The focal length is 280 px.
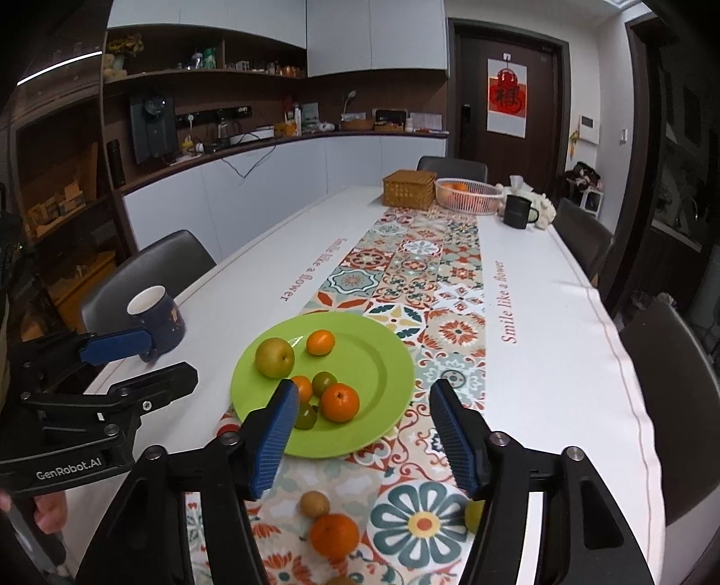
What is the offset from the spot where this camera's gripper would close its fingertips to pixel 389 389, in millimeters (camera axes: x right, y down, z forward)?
(28, 52, 173)

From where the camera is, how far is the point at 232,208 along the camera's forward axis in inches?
45.60

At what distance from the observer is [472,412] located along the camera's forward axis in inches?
3.59

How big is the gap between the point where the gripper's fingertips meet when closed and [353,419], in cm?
16.9

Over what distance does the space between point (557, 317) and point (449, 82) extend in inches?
79.84

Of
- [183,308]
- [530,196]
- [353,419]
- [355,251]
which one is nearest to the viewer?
[353,419]

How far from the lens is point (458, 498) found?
20.7 cm

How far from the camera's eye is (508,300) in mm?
456

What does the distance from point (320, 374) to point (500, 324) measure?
0.287 m

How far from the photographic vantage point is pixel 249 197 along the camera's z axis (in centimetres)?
124.8

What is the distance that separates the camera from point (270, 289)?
501mm

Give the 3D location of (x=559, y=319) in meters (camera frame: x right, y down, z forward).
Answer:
(0.350, 0.017, 0.408)

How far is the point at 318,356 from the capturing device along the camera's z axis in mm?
355

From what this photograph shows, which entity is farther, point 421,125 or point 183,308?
point 421,125

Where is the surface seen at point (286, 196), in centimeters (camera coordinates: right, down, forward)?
(-47.0, -68.4, 153.5)

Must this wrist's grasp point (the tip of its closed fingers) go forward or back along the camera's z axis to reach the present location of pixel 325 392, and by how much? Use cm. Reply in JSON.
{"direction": "forward", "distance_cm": 14.6}

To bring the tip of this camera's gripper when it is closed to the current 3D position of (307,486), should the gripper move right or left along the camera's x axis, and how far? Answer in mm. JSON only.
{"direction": "left", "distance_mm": 56}

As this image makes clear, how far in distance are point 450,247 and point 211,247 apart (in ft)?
3.348

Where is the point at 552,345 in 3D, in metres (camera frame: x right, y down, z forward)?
(0.294, 0.055, 0.359)

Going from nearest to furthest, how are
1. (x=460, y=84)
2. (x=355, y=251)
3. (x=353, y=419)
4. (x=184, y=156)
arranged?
1. (x=353, y=419)
2. (x=355, y=251)
3. (x=184, y=156)
4. (x=460, y=84)

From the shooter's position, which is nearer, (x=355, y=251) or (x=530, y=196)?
(x=355, y=251)

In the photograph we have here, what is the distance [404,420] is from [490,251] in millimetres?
498

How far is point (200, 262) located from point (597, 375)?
834 mm

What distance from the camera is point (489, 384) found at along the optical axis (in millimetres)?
315

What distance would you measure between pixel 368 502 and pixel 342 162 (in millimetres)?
2087

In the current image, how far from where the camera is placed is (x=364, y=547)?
17.5 centimetres

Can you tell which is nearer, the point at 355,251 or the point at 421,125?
the point at 355,251
